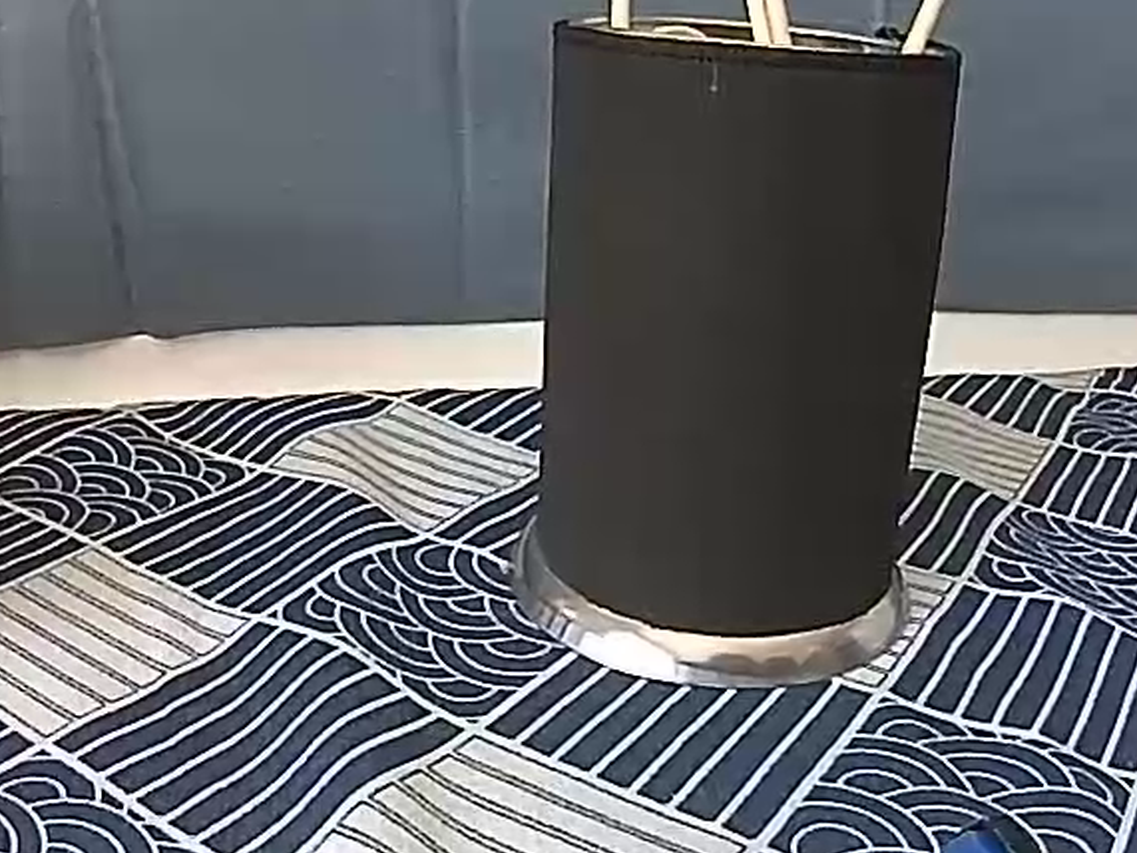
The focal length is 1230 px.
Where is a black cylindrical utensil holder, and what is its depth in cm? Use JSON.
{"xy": [735, 323], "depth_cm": 28.0}
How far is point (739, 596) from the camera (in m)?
0.308
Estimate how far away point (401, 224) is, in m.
0.545
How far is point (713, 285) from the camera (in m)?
0.279
